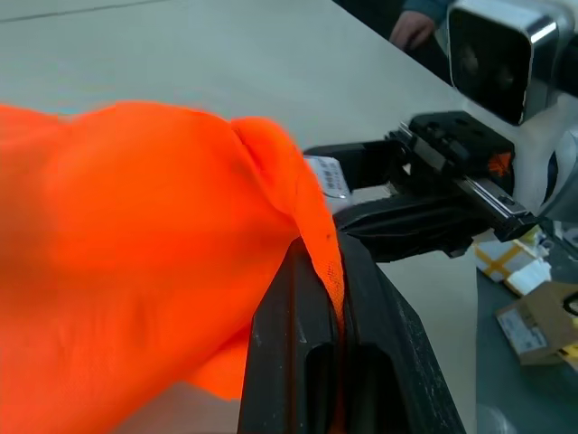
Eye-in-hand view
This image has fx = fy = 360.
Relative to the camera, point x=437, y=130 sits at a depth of 0.16 m.
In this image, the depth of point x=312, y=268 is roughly 0.07 m.
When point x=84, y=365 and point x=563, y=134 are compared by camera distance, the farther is point x=563, y=134.
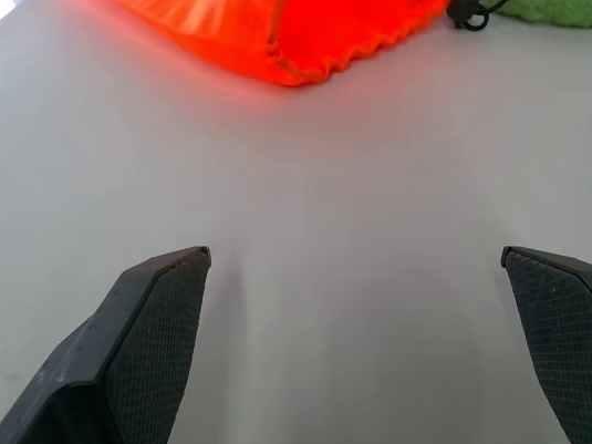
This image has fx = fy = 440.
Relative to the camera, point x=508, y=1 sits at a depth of 0.22 m.
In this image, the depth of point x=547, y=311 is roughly 0.08 m.
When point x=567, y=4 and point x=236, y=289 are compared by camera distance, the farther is point x=567, y=4.
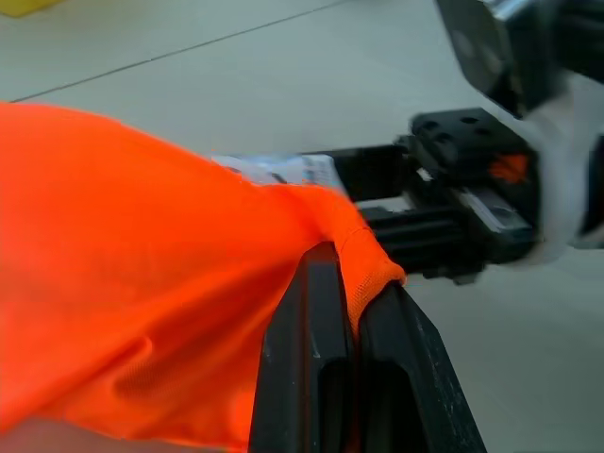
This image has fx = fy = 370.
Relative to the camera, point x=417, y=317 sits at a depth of 0.07 m.
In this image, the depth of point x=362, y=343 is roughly 0.06 m.
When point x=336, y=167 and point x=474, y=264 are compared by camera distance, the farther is point x=336, y=167.
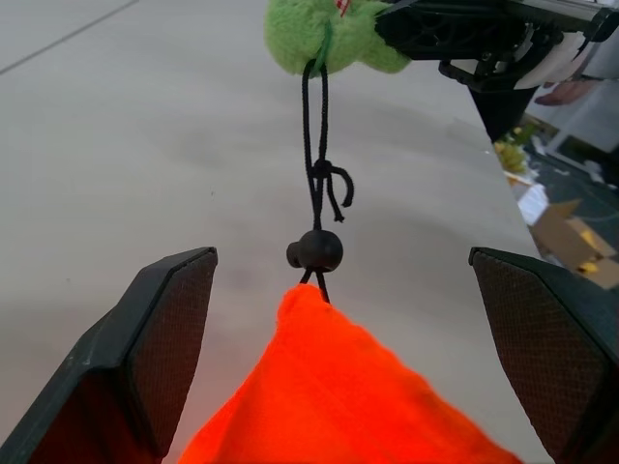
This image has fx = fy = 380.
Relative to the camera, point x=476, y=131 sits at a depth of 0.42 m.
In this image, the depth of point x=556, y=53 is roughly 0.20 m.
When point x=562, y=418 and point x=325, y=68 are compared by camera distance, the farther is point x=325, y=68.
